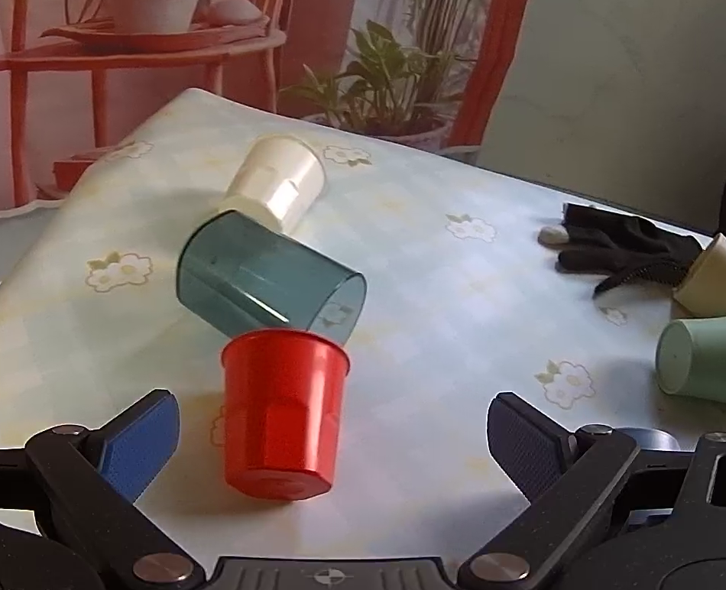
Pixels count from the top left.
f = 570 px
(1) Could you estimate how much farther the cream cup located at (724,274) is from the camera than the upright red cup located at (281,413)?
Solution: 16.0 centimetres farther.
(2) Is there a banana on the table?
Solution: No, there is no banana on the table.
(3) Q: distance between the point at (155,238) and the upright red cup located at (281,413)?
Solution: About 20.3 centimetres, straight-line.
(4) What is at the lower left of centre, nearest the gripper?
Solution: It is a red cup.
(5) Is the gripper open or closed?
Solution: The gripper is open.
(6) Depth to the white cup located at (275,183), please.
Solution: Looks like 38.0 centimetres.
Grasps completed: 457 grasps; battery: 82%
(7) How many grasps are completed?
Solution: 457 grasps
